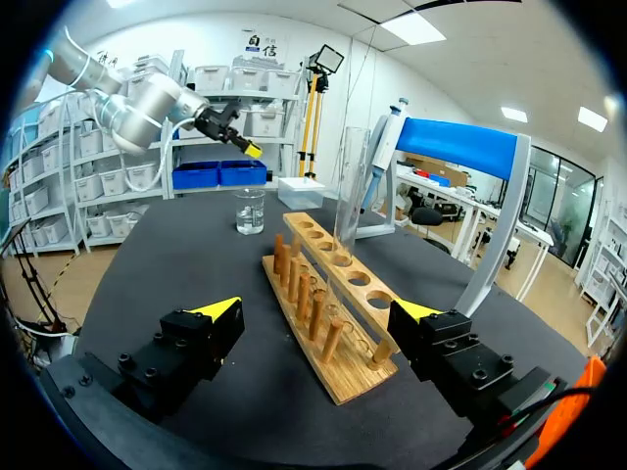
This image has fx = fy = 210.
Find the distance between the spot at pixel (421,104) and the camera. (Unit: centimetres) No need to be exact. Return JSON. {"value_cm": 288}
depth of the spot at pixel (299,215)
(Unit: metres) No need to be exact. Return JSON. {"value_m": 0.30}
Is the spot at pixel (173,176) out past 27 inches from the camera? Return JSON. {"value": true}
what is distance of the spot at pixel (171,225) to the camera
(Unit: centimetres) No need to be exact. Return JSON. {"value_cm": 41}
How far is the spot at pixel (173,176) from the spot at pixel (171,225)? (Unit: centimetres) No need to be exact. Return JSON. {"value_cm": 135}
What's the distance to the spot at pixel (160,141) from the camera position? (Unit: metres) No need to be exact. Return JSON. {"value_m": 1.23}
